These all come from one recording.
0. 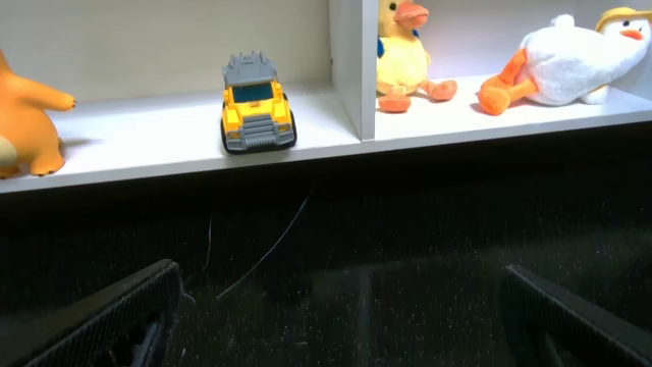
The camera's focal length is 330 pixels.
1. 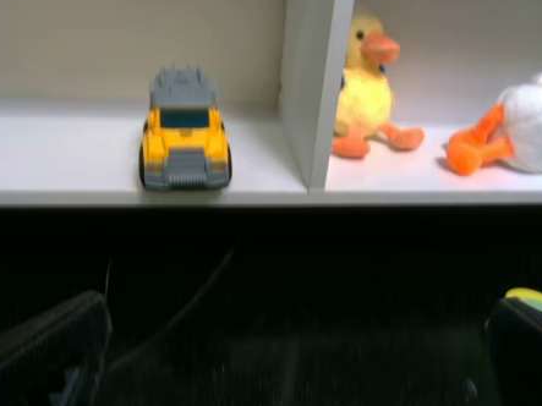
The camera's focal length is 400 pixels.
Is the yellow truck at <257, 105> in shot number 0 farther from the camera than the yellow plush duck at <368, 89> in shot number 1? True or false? false
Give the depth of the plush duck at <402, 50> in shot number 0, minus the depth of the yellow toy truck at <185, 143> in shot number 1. 8.4 centimetres
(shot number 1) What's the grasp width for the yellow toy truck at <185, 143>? approximately 5.5 centimetres
